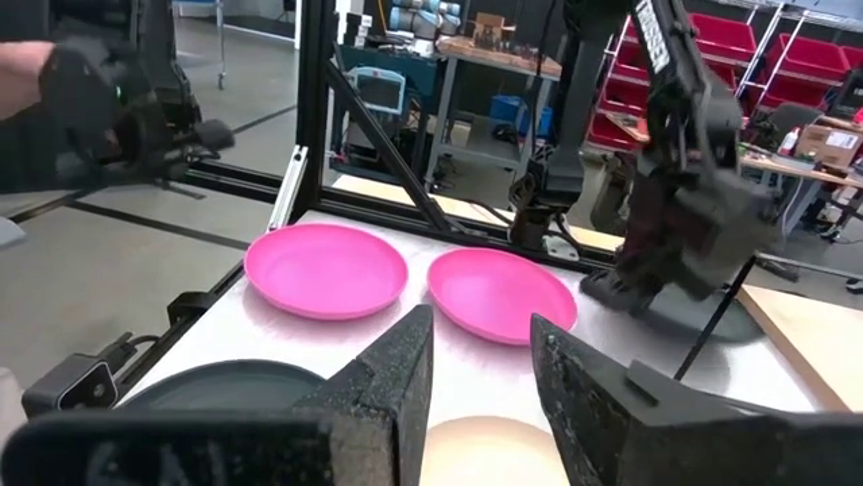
shift to point the gripper at the beige plate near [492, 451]	right 3.8 cm; down 23.3 cm
tool tip to the beige plate along axis	18.3 cm
